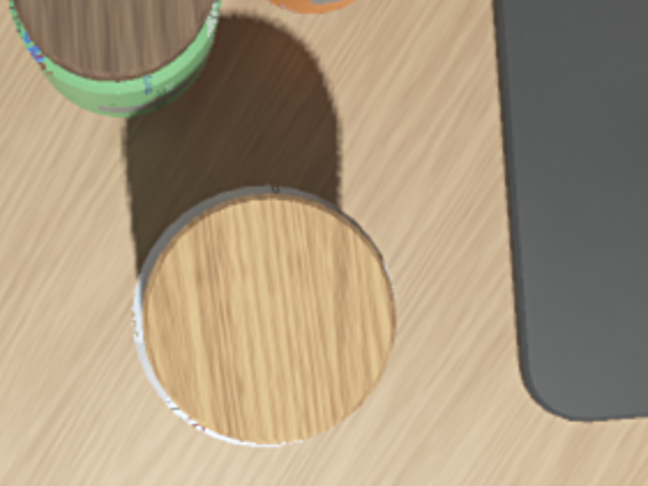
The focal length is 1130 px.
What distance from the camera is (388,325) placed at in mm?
370

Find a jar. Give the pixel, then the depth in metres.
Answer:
[264, 316], 0.364 metres

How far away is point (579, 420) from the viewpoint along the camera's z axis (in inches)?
20.38

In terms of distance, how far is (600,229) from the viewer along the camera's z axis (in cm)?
51.8

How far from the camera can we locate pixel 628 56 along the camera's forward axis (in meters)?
0.52

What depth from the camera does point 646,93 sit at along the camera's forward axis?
52.1 centimetres

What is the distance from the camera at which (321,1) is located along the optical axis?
483mm

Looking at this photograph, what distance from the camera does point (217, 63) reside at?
1.662 feet
